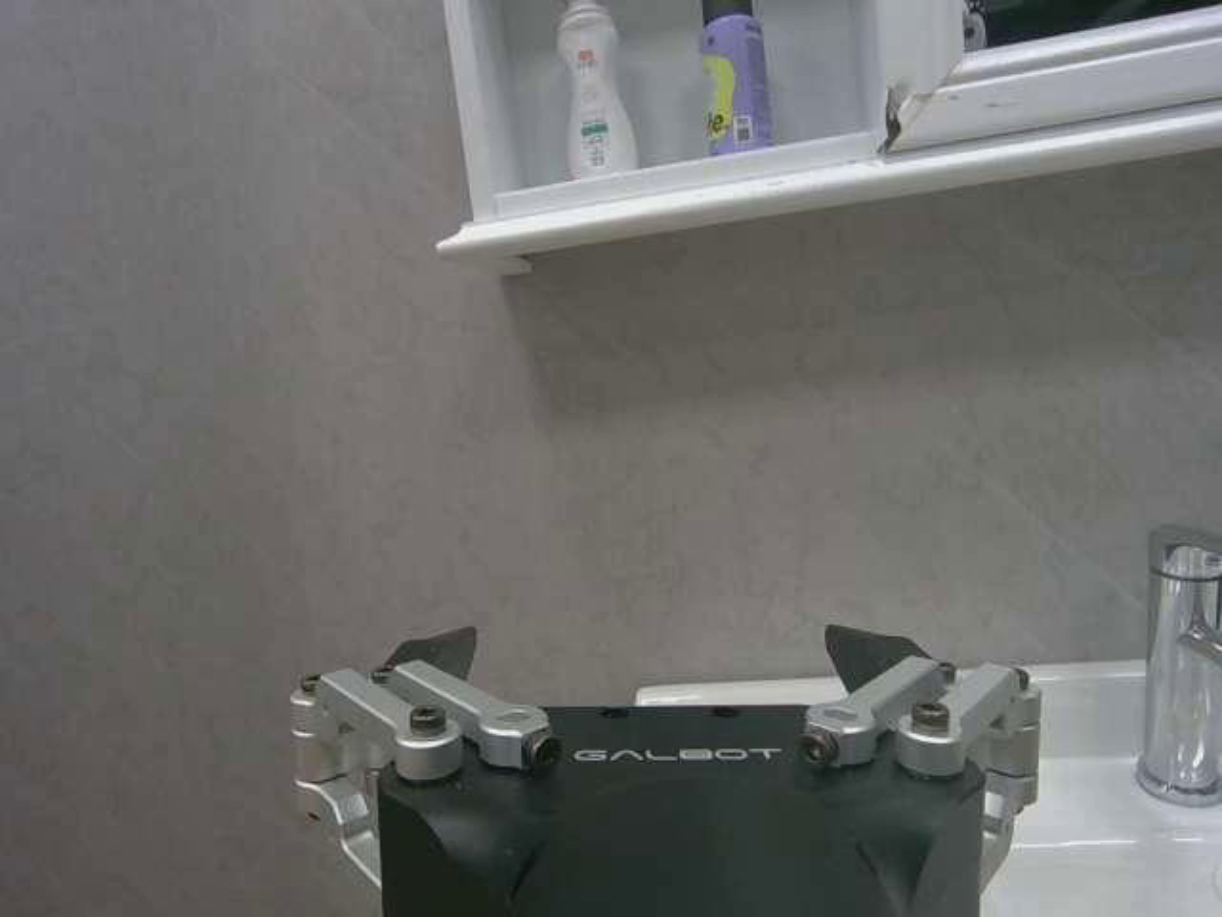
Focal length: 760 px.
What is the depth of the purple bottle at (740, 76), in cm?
51.6
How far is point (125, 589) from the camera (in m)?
0.739
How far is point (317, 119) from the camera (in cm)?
63.7
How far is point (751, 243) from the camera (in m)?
0.587
